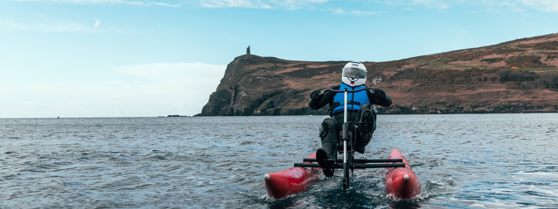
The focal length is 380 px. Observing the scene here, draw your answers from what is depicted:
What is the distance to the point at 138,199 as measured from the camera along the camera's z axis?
24.6ft

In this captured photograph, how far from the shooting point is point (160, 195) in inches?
308

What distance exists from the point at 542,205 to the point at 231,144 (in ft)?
54.8

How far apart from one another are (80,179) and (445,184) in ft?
29.5

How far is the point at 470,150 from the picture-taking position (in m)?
16.3

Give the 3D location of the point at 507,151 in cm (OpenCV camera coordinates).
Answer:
(925, 189, 1552)

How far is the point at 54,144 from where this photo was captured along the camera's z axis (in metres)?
23.1

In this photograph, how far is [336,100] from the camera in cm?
791

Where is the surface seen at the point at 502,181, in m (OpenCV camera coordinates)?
(5.12, 1.77, 8.80)

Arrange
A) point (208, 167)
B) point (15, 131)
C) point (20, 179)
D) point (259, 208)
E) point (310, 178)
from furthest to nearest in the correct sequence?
1. point (15, 131)
2. point (208, 167)
3. point (20, 179)
4. point (310, 178)
5. point (259, 208)

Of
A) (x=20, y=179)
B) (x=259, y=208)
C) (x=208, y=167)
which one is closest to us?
(x=259, y=208)

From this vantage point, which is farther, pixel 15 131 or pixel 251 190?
pixel 15 131

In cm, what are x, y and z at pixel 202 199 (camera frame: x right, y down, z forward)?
(-150, 185, 750)

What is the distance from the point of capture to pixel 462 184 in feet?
28.3

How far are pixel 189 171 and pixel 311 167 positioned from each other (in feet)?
14.1

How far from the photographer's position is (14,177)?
10000 millimetres

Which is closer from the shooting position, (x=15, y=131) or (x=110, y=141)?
(x=110, y=141)

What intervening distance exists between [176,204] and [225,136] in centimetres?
2410

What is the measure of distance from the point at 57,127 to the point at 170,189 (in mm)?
65875

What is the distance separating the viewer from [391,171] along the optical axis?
25.5ft

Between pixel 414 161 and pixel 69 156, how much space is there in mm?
13509

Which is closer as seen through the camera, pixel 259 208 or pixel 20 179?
pixel 259 208

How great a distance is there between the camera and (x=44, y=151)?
1819cm
